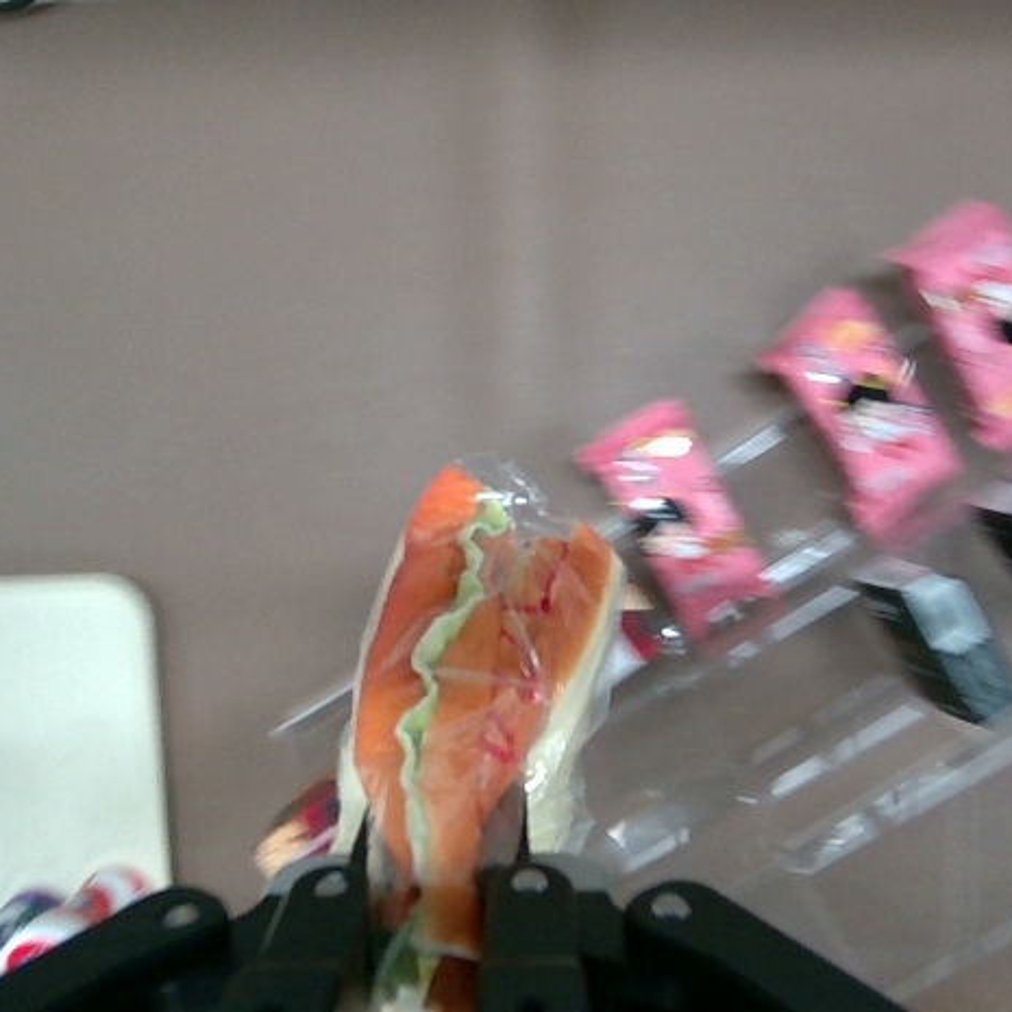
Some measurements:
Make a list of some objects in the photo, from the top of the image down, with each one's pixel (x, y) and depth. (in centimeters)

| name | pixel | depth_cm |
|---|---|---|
| pink snack packet | [838, 360] | 44.1 |
| pink snack packet | [653, 464] | 45.1 |

